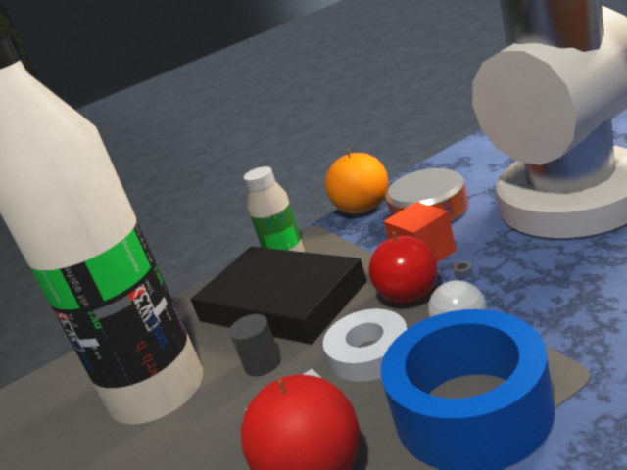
<question>Depth to the cube located at column 424, row 227, please. I need it in cm. Answer in JSON.</question>
<answer>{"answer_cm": 64.5}</answer>
<question>What's the distance from my viewpoint to the surface at column 452, row 405? I need it in cm. Answer in JSON.</question>
<answer>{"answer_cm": 42.8}</answer>
<question>Report the depth value at the surface at column 139, row 330. I need it in cm. Answer in JSON.</question>
<answer>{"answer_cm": 54.1}</answer>
<question>Tell me the distance between the camera and the cylinder located at column 255, row 345. I need it in cm. Answer in JSON.</question>
<answer>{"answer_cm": 57.2}</answer>
<question>Tell me which of the can located at column 429, row 192 and the surface at column 392, row 347 sits nearer to the lens. Answer in JSON.</question>
<answer>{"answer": "surface at column 392, row 347"}</answer>
<question>nearer the camera? the surface at column 468, row 443 or the surface at column 38, row 298
Answer in JSON.</question>
<answer>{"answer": "surface at column 468, row 443"}</answer>
<question>How much more distant than the surface at column 499, row 391 is the surface at column 435, row 299? I need it in cm. Answer in JSON.</question>
<answer>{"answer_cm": 11.6}</answer>
